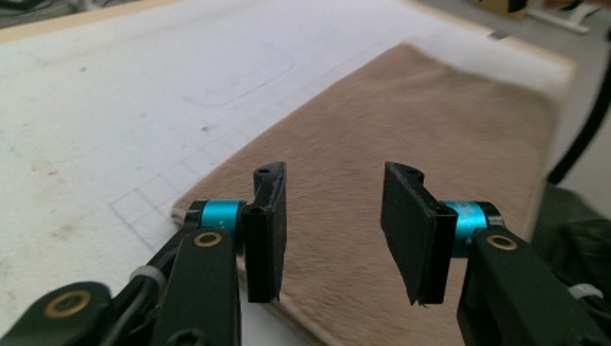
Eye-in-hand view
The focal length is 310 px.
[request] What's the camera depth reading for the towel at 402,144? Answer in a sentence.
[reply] In this image, the depth of the towel at 402,144 is roughly 11.8 in.
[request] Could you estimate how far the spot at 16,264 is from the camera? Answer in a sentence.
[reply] The spot at 16,264 sits 7.0 in from the camera.
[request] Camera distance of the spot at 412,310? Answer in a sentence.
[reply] The spot at 412,310 appears at a camera distance of 7.5 in.
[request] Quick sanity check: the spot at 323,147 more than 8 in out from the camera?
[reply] Yep
